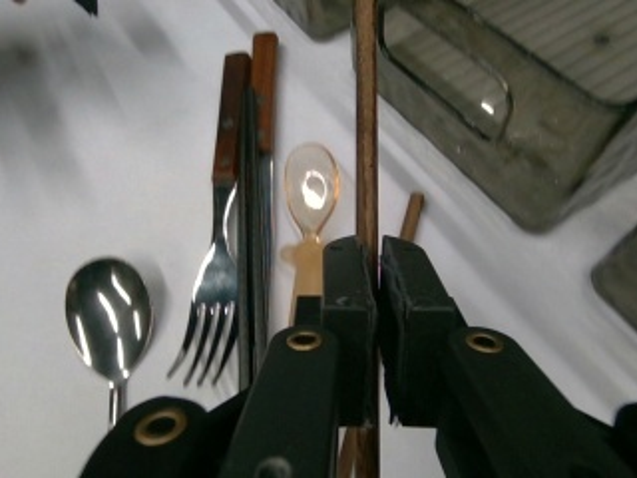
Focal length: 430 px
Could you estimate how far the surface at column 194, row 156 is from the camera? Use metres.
0.241 metres, roughly.
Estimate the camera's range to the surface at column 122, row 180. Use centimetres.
I'd say 23.9 centimetres.
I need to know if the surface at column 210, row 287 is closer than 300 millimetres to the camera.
yes
